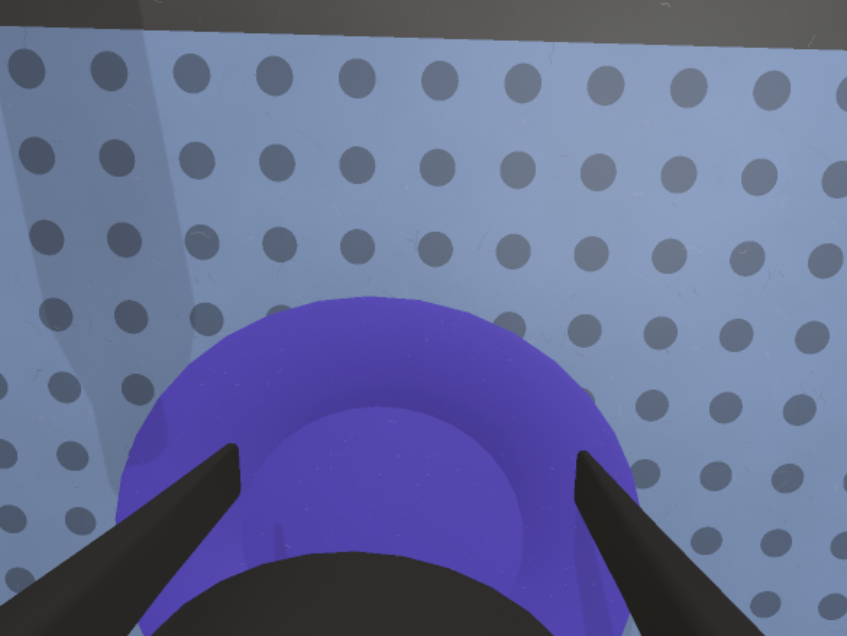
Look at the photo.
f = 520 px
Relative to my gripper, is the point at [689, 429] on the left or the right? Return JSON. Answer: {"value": "right"}
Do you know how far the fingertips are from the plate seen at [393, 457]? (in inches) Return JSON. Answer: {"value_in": 0.9}
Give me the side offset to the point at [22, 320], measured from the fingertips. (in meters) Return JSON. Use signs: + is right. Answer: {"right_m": -0.133}
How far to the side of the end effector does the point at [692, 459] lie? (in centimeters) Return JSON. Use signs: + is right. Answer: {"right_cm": 10.0}
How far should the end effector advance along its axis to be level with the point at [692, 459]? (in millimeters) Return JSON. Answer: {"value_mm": 25}
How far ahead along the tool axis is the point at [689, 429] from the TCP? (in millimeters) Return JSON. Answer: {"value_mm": 25}
